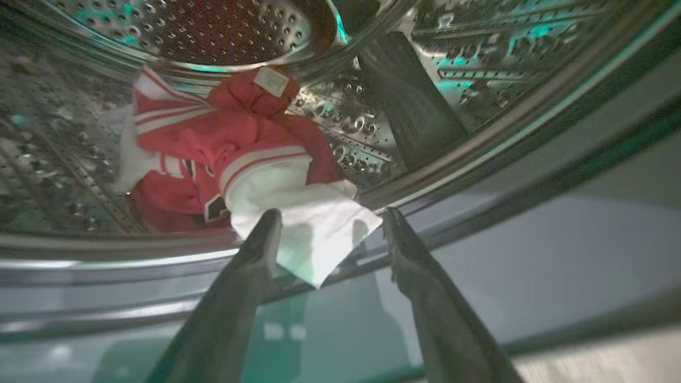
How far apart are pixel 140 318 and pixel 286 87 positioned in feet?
0.866

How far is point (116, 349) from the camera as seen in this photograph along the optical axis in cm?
11.8

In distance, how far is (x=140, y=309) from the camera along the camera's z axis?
5.21 inches

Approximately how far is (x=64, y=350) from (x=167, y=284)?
4.9cm

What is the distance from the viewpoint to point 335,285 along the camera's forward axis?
14.7cm

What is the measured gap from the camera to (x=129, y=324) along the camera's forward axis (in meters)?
0.126

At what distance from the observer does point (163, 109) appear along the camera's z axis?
0.716 feet

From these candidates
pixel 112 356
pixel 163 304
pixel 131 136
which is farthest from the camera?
pixel 131 136

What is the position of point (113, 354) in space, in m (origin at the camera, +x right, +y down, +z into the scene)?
(-0.106, 0.080, 0.116)

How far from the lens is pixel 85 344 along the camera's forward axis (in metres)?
0.112

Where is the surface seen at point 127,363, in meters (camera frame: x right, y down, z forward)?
(-0.099, 0.084, 0.116)

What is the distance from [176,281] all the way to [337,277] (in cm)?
9.2

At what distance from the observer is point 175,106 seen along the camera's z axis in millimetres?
223

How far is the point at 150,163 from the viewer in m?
0.214

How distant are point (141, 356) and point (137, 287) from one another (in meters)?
0.036

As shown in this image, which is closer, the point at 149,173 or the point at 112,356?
the point at 112,356
